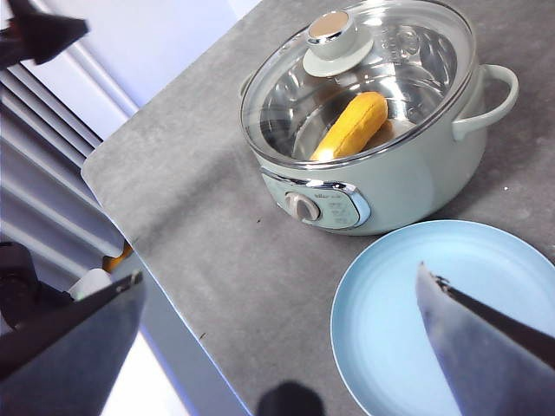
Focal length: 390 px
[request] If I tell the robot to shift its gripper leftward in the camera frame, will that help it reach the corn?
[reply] no
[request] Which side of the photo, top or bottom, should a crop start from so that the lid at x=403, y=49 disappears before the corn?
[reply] top
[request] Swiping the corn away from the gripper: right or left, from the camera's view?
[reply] right
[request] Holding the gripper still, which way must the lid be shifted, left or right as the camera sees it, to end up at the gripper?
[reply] left
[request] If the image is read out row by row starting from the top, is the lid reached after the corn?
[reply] no
